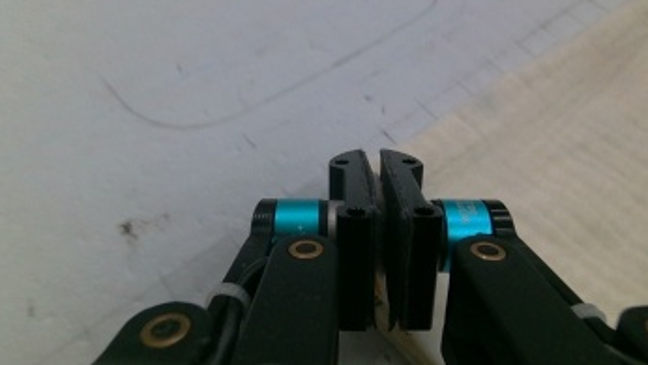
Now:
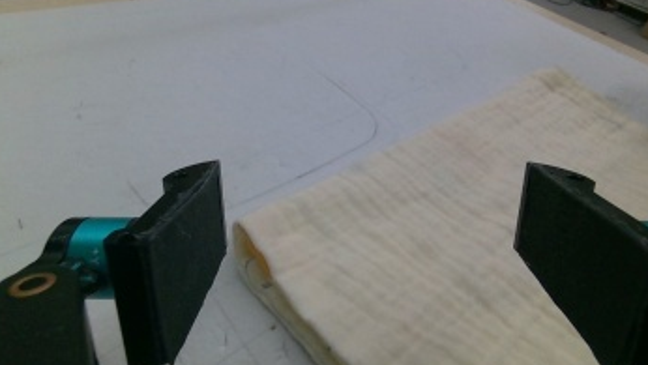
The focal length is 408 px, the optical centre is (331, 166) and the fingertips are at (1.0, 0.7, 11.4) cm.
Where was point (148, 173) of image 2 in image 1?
[129, 66]
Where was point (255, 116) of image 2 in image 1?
out of view
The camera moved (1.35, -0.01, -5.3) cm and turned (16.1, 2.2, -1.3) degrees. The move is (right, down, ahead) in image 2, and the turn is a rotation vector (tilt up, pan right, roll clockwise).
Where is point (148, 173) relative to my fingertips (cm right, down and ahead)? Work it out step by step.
In image 1: (129, 66)
Lens distortion: small
Without the rotation = (129, 66) rotated by (-16.1, -2.2, 1.3) degrees = (116, 177)
Parallax in x = 116 - 148 = -32 px
Pixels from centre = 116 - 331 = -215 px
Depth = (focal length × move right - pixels from centre × move ahead) / parallax = (408 × 1.35 - (-215) × (-5.3)) / (-32) = (550.8 - 1139.5) / (-32) = -588.7 / (-32) = 18.4 cm
Right of the camera = (x - centre x) × depth / focal length = (148 - 331) × 18.4 / 408 = -8.3 cm
Down from the camera = (y - centre y) × depth / focal length = (173 - 166) × 18.4 / 408 = 0.3 cm
From the fingertips = (right, down, depth) - fingertips = (-8.3, 0.3, 18.4) - (1.0, 0.7, 11.4) = (-9.3, -0.4, 7.0) cm
Between the fingers? no
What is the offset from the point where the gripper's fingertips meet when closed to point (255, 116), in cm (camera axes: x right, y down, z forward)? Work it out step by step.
In image 1: out of view, so can't triangulate
Depth by eye ≈ 23.7 cm
Right of the camera = (x - centre x) × depth / focal length = (255 - 331) × 23.7 / 408 = -4.4 cm
Down from the camera = (y - centre y) × depth / focal length = (116 - 166) × 23.7 / 408 = -2.9 cm
From the fingertips = (right, down, depth) - fingertips = (-4.4, -2.9, 23.7) - (1.0, 0.7, 11.4) = (-5.4, -3.6, 12.3) cm
Between the fingers? no
